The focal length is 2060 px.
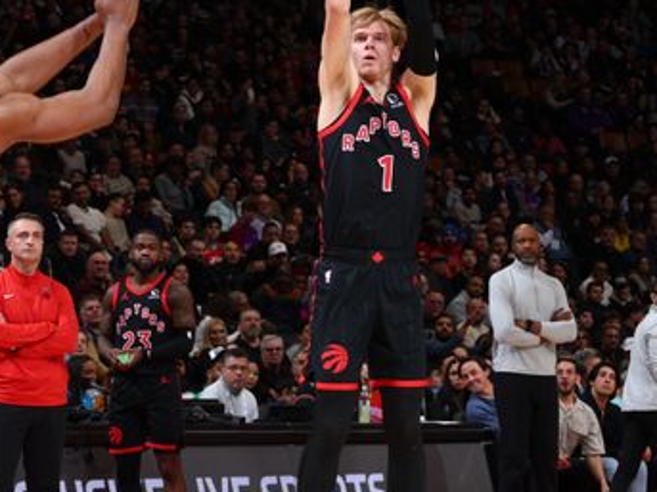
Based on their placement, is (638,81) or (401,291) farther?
(638,81)

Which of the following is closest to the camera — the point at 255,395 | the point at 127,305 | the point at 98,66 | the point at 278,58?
the point at 98,66

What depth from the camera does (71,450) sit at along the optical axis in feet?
44.4

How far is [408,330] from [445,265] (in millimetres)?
13406

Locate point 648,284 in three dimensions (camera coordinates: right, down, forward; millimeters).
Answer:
(3618, 434, 23455)

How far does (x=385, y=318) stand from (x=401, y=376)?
0.23 meters

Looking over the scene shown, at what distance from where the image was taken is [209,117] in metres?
22.8

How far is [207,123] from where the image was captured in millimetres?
22565

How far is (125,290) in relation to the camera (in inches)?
514

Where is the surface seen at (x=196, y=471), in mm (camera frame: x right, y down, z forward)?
(-909, 1554, 14147)

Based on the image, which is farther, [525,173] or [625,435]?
[525,173]

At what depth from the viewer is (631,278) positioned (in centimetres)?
2290

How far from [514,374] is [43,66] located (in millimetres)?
7464

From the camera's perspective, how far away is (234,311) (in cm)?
1809

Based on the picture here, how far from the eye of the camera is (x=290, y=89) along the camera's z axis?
24.9m

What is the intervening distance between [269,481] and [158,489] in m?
0.91

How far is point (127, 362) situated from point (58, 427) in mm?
1150

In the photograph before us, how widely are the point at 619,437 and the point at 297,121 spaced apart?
842 cm

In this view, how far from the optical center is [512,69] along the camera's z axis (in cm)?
2829

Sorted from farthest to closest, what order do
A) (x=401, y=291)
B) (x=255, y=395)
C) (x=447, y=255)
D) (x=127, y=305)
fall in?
(x=447, y=255)
(x=255, y=395)
(x=127, y=305)
(x=401, y=291)

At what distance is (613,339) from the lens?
1969 cm

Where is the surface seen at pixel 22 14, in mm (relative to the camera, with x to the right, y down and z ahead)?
(-3380, -2557, 22642)

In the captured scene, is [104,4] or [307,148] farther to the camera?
[307,148]
